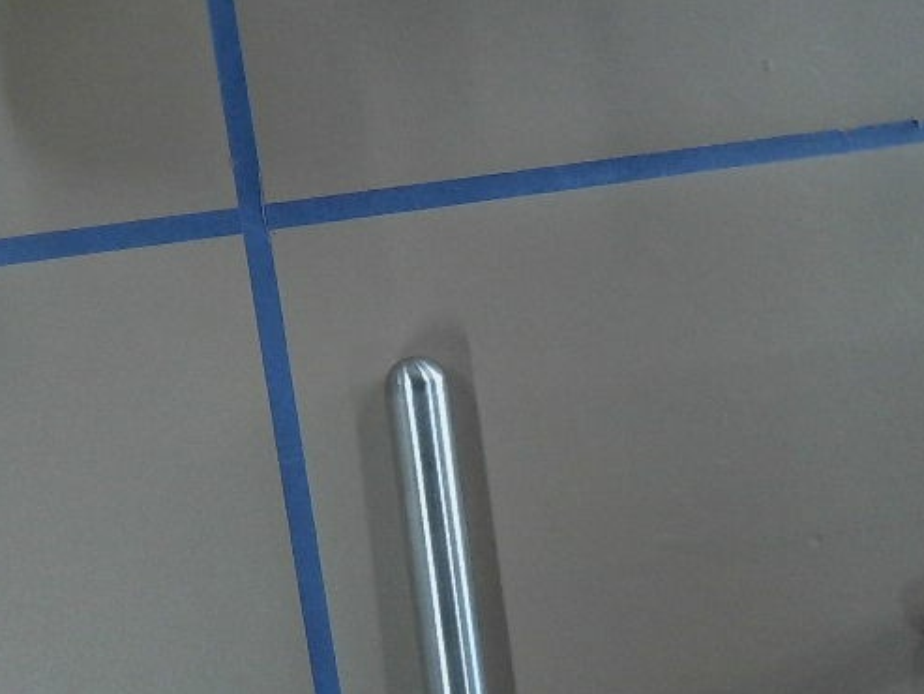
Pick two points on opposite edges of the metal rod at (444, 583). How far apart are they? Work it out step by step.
Physical size ≈ 2.1 cm
Edge pixels: (415, 587), (469, 580)
Size in pixels = √((469 − 415)² + (587 − 580)²) = 54 px
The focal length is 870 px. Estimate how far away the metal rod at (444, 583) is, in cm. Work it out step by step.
Distance = focal length × physical size / size in pixels = 870 × 2.1 / 54 = 33.8 cm
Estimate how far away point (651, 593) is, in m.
0.350
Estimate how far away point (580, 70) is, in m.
0.333
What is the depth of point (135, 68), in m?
0.318
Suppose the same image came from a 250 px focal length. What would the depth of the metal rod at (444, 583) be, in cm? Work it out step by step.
Distance = focal length × physical size / size in pixels = 250 × 2.1 / 54 = 9.7 cm
